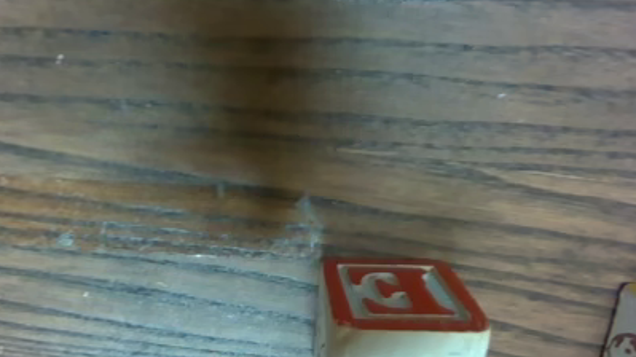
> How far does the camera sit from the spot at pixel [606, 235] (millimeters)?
About 128 millimeters.
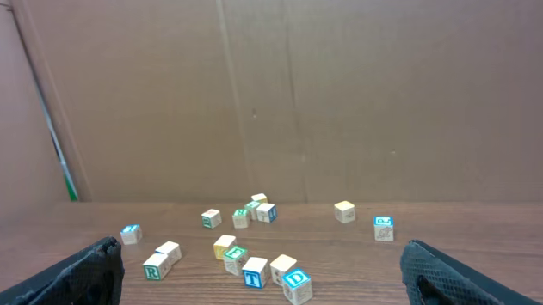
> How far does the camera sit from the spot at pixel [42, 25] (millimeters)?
About 839 millimeters.
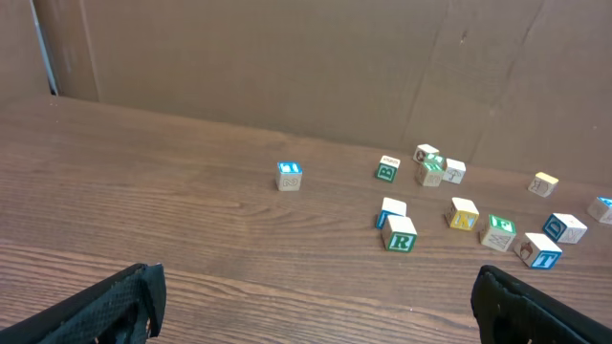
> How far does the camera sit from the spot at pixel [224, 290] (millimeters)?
About 287 millimeters.
